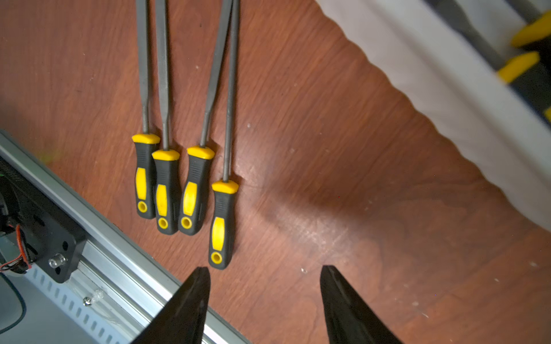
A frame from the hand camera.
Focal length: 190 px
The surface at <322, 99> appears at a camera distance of 11 centimeters.
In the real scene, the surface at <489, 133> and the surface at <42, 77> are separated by 30 centimeters, point to point.
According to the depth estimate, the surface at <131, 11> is 12 centimeters from the camera.
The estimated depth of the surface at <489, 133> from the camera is 9 centimeters.
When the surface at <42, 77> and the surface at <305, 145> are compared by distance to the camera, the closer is the surface at <305, 145>.
